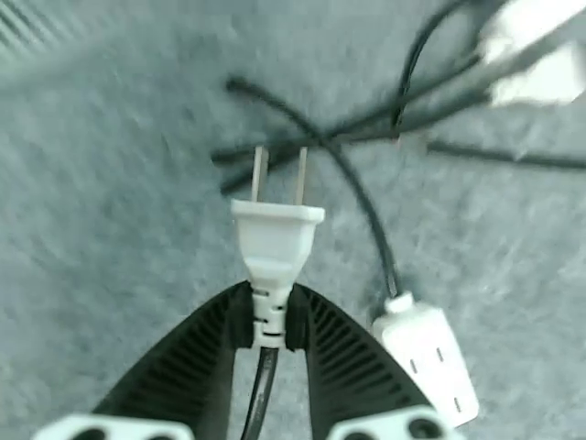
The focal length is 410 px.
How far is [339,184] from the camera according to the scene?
18.6 centimetres

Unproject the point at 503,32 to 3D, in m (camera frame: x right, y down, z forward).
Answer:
(0.082, -0.078, 0.171)

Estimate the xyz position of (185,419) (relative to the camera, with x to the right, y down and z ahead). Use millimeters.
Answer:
(-22, 38, 79)

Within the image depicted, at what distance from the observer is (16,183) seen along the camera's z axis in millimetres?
177

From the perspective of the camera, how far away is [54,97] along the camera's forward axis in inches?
7.06

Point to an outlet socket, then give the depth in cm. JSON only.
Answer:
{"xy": [427, 352], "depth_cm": 16.3}

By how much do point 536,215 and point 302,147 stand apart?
11.3cm

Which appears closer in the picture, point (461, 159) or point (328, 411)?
point (328, 411)

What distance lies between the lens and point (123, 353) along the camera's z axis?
6.93 inches

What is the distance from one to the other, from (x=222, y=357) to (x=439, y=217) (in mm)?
126

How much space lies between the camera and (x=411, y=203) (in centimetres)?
18.8

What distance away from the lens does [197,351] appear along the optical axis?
3.78 inches

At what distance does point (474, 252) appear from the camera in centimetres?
18.9

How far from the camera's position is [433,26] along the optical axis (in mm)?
190

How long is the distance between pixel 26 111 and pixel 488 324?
224mm

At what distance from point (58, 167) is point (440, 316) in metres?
0.172

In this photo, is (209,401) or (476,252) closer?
(209,401)

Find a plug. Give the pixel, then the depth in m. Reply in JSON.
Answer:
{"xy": [272, 235], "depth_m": 0.114}
